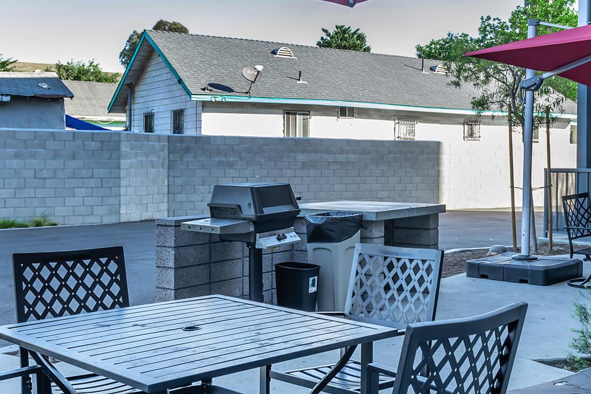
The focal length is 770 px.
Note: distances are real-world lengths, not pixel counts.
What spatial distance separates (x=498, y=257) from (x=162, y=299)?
4529mm

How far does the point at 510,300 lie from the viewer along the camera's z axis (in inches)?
276

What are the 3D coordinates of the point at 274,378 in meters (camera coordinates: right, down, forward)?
(-0.09, 0.78, 3.32)

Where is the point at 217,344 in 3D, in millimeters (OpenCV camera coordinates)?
(-268, 506, 2640)

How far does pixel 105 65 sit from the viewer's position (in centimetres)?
4793

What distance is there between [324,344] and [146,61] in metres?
21.3

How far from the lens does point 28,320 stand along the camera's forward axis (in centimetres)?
336

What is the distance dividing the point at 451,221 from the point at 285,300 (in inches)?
429

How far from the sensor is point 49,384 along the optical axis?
2776 millimetres

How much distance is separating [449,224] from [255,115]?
7.15m

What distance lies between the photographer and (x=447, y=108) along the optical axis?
23.1 metres

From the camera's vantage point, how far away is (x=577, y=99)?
1245 centimetres

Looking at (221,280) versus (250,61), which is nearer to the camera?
(221,280)

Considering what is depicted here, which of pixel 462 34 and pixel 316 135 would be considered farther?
pixel 316 135

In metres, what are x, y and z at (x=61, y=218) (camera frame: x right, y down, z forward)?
(-4.56, 0.42, 14.84)

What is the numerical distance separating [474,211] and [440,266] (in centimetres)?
1725

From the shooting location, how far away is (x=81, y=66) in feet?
153

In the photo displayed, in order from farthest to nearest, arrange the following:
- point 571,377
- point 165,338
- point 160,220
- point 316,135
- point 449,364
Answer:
point 316,135
point 160,220
point 571,377
point 165,338
point 449,364

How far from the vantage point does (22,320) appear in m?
3.29

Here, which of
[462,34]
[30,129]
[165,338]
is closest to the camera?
[165,338]

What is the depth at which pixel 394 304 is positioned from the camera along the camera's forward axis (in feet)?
12.1

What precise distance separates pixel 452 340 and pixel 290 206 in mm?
3580

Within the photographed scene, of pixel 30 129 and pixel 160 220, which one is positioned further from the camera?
pixel 30 129
